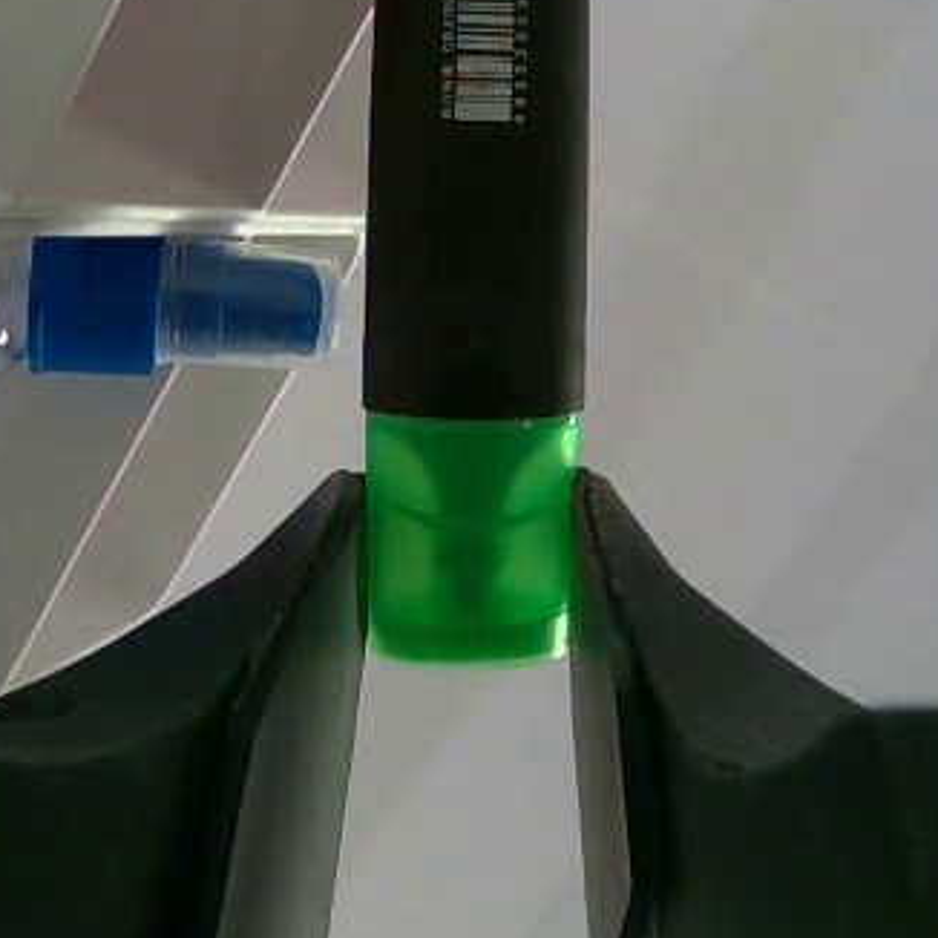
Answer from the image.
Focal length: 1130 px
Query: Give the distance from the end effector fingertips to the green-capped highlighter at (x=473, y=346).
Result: 2.6cm
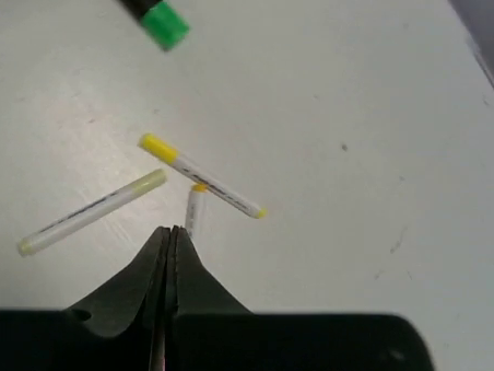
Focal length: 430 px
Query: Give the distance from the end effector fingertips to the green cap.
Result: 25.3cm
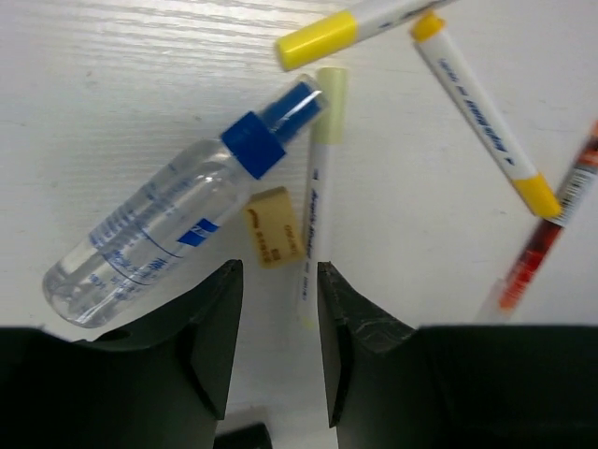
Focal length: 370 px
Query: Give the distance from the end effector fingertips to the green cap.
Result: 6.2cm
